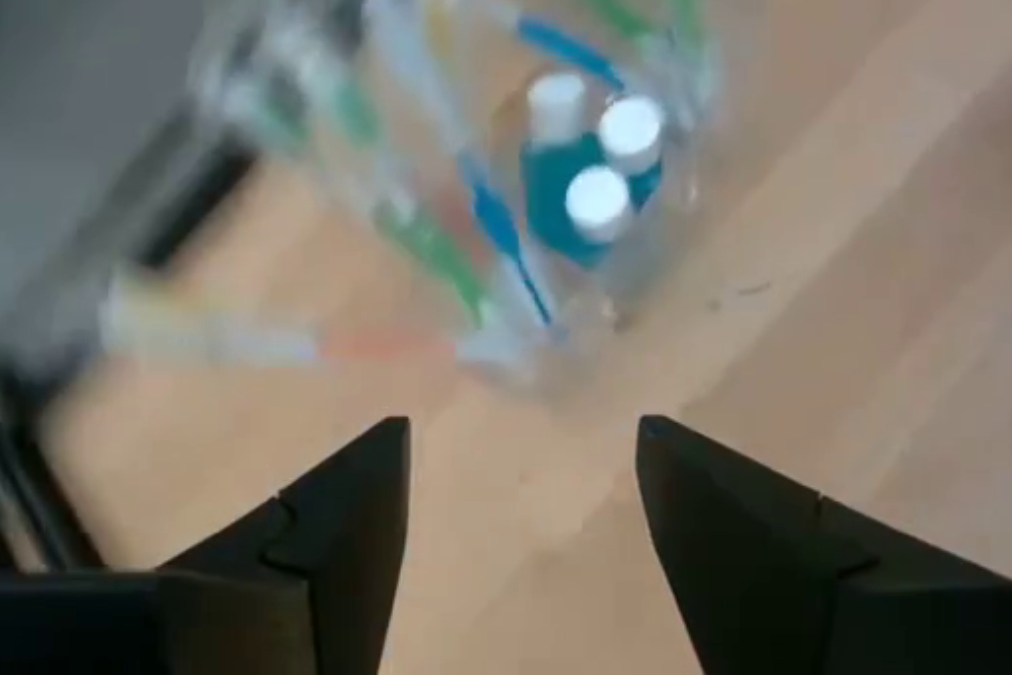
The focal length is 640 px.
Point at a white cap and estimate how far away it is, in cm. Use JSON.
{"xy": [598, 194], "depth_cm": 23.3}
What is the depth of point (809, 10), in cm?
30.5
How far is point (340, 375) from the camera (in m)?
0.37
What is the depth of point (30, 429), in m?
0.47
